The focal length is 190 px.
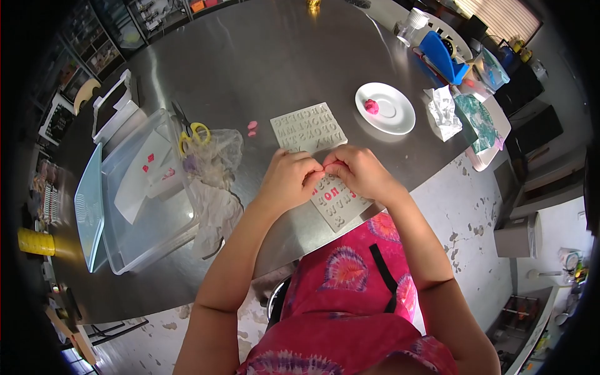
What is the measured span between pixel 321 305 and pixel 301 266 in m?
0.147

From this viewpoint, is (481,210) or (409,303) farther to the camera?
(481,210)

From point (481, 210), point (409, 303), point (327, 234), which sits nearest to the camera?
point (327, 234)

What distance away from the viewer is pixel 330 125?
0.372 meters

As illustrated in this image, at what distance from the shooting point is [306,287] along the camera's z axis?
15.51 inches

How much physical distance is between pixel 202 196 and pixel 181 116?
0.758 feet

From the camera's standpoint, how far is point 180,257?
11.87 inches

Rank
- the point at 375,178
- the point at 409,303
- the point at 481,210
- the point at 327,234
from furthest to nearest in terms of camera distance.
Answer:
the point at 481,210, the point at 409,303, the point at 327,234, the point at 375,178

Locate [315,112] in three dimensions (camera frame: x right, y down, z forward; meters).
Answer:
(0.019, -0.159, 0.380)

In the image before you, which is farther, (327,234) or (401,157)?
(401,157)

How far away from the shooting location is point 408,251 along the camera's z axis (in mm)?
267

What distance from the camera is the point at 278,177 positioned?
270 millimetres

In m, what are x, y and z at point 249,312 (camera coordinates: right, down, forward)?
(-0.344, 0.752, 0.950)

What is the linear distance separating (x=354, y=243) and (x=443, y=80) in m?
0.660

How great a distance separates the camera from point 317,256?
0.447 metres

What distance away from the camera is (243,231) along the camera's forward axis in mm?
264

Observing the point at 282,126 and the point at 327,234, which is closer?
the point at 327,234

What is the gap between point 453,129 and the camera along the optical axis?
38.3cm

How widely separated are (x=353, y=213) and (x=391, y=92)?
32.2cm

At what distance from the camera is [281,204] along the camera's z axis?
27.1 centimetres

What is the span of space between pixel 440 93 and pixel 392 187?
0.407 m

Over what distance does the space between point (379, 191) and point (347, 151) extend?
0.076 m

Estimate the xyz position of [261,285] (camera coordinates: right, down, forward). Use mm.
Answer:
(-258, 565, 988)
